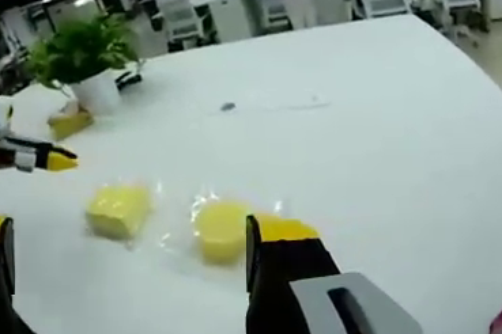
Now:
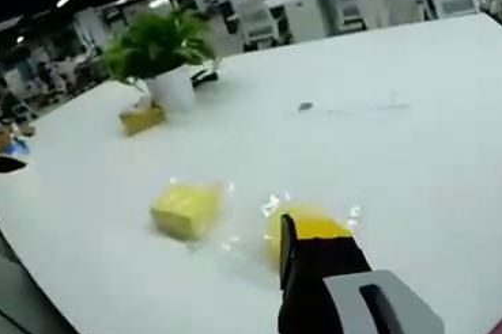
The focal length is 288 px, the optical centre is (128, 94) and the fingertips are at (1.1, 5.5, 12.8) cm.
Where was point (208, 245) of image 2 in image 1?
[142, 243]
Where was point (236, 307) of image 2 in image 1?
[176, 300]
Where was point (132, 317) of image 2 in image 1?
[82, 315]
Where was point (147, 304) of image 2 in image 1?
[93, 303]
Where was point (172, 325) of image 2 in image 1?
[120, 320]
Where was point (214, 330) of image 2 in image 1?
[160, 322]
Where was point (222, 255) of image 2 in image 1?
[156, 253]
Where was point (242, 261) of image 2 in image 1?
[176, 256]
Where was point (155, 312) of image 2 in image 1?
[102, 310]
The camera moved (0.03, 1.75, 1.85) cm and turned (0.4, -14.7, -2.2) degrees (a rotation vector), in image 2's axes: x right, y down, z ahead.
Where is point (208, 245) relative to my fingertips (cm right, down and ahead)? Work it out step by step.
Same point in image 1: (142, 243)
Lens distortion: too large to triangulate
Depth by eye ≈ 33.2 cm
Right of the camera ≈ 10.6 cm
Down from the camera ≈ 20.0 cm
Offset = (right, down, depth) − fingertips = (10.6, 20.0, 33.2) − (1.1, 5.5, 12.8) = (9.5, 14.5, 20.4) cm
If I closed now, would that point be between the fingertips? no
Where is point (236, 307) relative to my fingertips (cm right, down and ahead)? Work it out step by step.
Same point in image 1: (176, 300)
Lens distortion: too large to triangulate
Depth by eye ≈ 22.1 cm
Right of the camera ≈ 11.1 cm
Down from the camera ≈ 22.1 cm
Offset = (right, down, depth) − fingertips = (11.1, 22.1, 22.1) − (1.1, 5.5, 12.8) = (10.0, 16.6, 9.3) cm
If I closed now, would that point be between the fingertips? no
